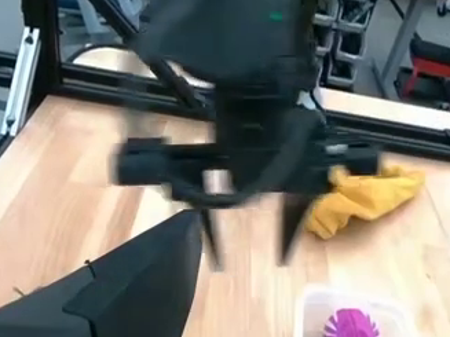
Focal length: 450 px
Is the pink fruit further left than the gripper is? (yes/no)

no

how much further forward from the jaw tips to the pink fruit
Round it.

approximately 24 cm

